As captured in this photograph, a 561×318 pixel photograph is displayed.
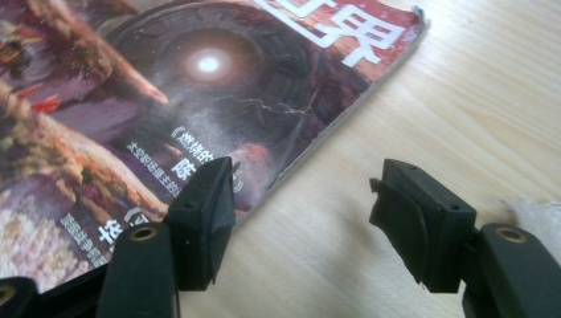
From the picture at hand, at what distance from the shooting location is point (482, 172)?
131 millimetres

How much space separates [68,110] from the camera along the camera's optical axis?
121mm

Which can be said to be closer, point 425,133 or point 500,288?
point 500,288

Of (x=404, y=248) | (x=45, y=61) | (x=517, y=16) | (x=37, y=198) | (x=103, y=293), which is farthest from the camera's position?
(x=517, y=16)

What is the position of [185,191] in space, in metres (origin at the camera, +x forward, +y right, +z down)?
(0.073, -0.024, 0.008)

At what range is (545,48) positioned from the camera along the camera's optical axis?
0.170 metres

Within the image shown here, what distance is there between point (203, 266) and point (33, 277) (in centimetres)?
6.8

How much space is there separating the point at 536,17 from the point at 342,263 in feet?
0.668

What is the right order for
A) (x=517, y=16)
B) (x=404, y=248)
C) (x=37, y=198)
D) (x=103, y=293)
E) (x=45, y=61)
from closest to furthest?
(x=103, y=293), (x=404, y=248), (x=37, y=198), (x=45, y=61), (x=517, y=16)

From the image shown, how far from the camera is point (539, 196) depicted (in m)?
0.128

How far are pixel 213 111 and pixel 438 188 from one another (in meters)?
0.092

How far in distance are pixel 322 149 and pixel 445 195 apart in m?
0.063

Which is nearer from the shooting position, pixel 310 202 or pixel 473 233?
pixel 473 233

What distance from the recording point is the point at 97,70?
0.132 metres

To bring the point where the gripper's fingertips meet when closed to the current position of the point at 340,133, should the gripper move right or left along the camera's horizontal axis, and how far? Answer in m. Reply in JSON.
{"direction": "right", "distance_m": 0.019}

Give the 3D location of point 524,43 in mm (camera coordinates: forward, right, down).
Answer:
(171, 146, -69)

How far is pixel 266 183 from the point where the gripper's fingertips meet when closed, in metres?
0.014

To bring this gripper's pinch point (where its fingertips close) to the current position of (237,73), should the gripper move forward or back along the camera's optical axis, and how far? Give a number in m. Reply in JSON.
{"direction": "forward", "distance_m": 0.024}

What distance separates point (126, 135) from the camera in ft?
0.388

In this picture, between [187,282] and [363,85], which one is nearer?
[187,282]

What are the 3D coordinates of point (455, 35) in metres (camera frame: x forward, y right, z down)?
(0.170, 0.104, -0.074)

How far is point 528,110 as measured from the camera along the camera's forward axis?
0.488 ft

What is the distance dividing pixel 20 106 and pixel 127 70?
1.76 inches

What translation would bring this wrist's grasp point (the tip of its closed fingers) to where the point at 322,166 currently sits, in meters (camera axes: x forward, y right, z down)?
(0.012, 0.009, -0.003)

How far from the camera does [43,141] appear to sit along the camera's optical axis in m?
0.114

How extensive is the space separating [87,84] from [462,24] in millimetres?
209

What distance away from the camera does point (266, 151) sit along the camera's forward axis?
120 mm
